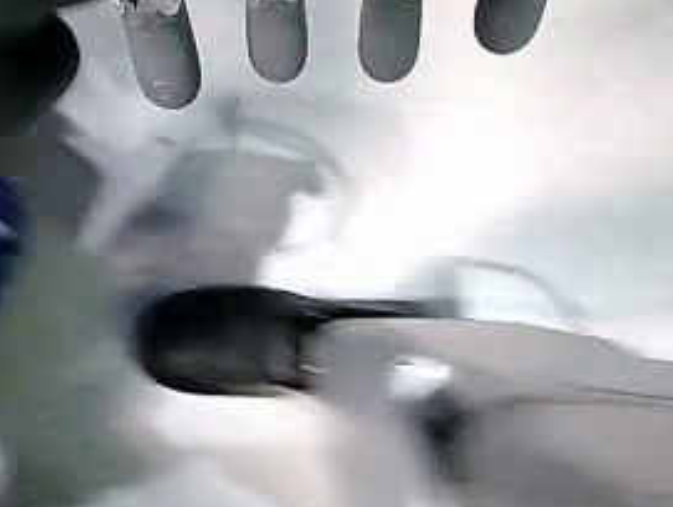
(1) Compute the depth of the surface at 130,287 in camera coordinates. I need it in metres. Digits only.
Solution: 0.594
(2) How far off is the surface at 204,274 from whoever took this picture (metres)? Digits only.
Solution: 0.600
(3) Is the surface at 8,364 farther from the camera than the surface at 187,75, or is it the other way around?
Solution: surface at 8,364
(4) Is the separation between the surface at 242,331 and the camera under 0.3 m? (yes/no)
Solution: No
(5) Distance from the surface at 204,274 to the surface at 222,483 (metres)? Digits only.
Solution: 0.159
